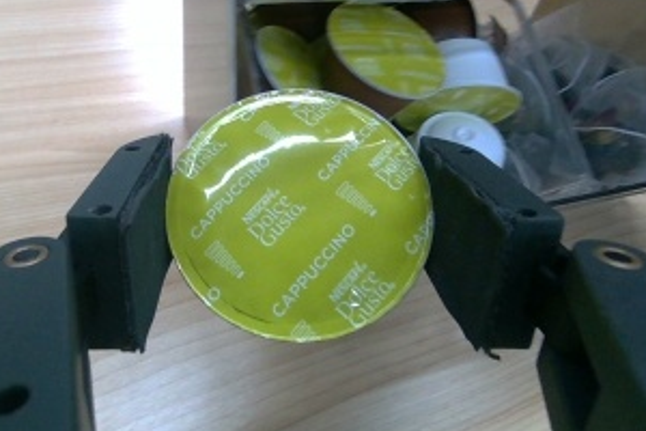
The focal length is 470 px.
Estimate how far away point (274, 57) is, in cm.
18.9
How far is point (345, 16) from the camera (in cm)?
18.7
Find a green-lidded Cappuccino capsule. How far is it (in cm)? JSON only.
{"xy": [300, 205], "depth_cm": 8.4}
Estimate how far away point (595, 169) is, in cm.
20.9
